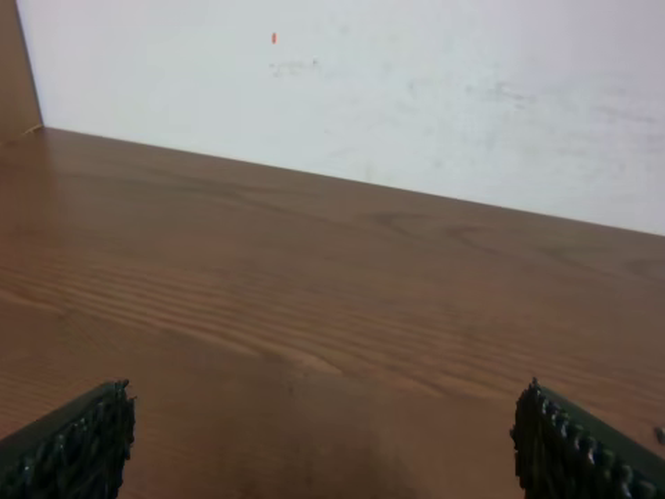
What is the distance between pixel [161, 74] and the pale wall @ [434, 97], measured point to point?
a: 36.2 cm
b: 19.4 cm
a
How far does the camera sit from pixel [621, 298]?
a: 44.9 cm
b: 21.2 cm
a
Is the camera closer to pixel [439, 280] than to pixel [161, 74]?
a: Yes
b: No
a
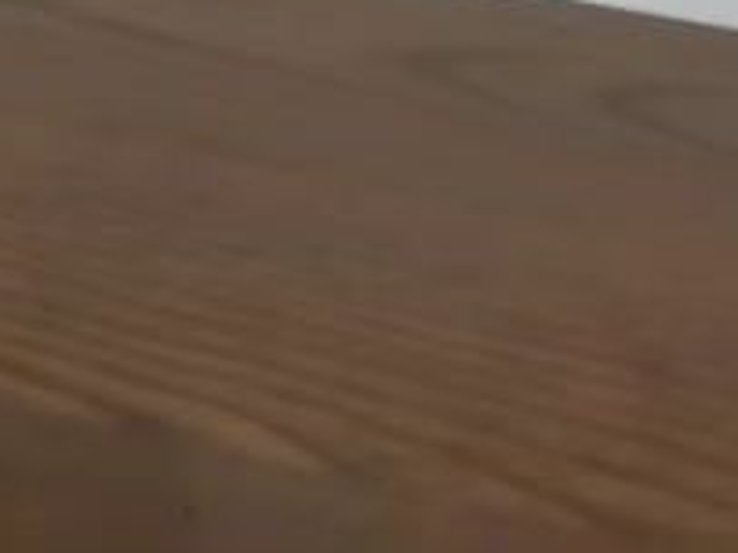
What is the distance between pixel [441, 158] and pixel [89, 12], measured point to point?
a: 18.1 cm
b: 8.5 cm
a
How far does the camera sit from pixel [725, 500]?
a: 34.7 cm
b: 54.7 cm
a
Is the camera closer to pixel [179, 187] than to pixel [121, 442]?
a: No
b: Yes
a
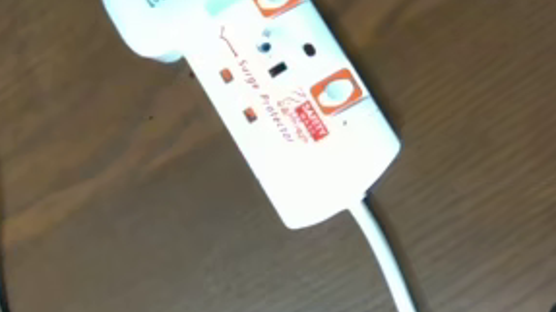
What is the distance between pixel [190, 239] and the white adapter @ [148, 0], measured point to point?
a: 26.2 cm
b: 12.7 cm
b
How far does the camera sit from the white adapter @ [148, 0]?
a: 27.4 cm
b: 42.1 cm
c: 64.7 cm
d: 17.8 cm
a
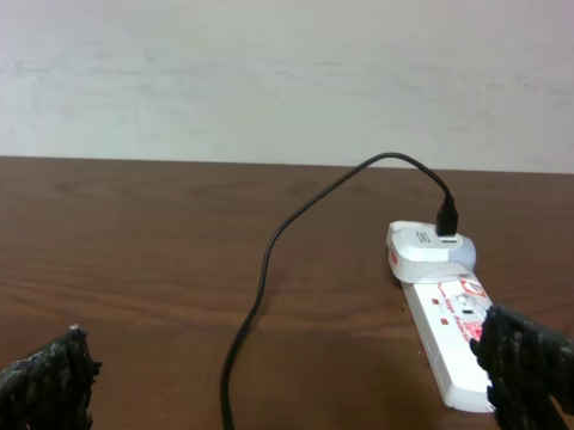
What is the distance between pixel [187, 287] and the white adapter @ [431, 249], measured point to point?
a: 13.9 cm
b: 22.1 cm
b
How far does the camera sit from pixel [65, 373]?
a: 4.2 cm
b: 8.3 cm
b
